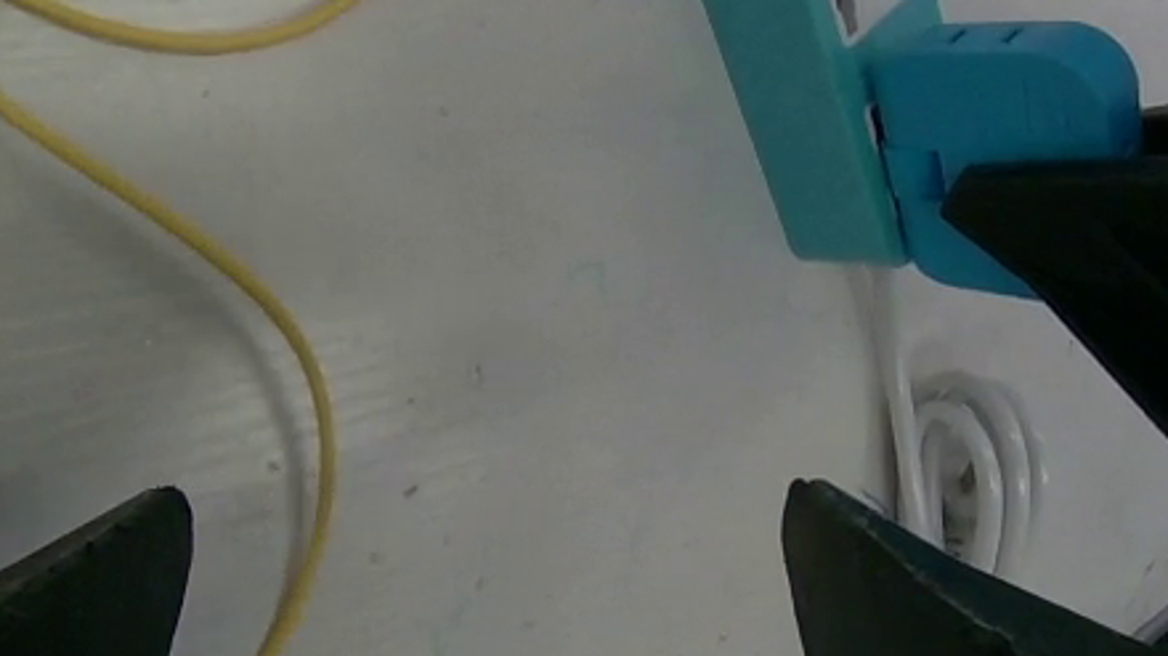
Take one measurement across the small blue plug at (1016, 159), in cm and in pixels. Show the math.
Physical size ≈ 5.5 cm
Opposite edges: (884, 163), (1120, 157)
Size in the image = √((1120 - 884)² + (163 - 157)²) = 236 px
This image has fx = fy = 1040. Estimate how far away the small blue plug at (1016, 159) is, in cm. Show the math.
Depth = focal length × physical size / size in the image = 1040 × 5.5 / 236 = 24.2 cm
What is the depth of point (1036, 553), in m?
0.419
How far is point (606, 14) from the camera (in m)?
0.238
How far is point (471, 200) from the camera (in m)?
0.222
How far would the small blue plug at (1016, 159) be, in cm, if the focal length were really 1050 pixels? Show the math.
Depth = focal length × physical size / size in the image = 1050 × 5.5 / 236 = 24.5 cm
